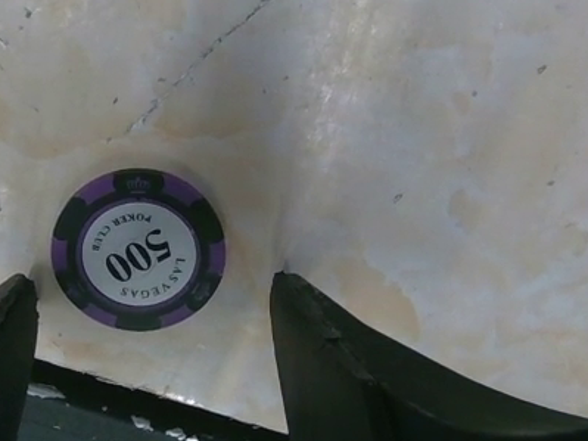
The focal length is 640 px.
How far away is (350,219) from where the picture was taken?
0.497ft

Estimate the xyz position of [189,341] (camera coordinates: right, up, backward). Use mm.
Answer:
(-26, -30, -156)

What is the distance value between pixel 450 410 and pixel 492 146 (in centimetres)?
8.8

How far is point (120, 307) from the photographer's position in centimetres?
14.7

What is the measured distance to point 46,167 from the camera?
0.133 metres

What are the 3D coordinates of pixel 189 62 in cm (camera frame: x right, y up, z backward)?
(-2.2, 3.3, -13.1)

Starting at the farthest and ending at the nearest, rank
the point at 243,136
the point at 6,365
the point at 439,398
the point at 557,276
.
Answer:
the point at 557,276 > the point at 243,136 > the point at 6,365 > the point at 439,398

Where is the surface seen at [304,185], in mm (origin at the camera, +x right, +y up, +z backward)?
(2, 8, -146)

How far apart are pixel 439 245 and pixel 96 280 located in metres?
0.081

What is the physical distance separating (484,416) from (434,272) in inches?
3.51

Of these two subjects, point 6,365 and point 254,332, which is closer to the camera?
point 6,365

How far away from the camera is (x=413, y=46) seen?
139 mm

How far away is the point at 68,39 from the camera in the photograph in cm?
12.4

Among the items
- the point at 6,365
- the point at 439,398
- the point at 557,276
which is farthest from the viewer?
the point at 557,276

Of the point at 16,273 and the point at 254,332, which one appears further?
the point at 254,332

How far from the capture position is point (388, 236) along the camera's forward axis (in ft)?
0.508

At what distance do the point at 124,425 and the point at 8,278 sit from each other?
0.050 m

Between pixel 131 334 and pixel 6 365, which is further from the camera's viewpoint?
pixel 131 334

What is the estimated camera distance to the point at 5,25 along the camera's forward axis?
0.120m

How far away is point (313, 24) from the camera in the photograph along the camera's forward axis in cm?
13.3

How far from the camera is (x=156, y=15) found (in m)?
0.126

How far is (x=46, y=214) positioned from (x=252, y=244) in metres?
0.048

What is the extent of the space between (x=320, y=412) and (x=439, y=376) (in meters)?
0.024
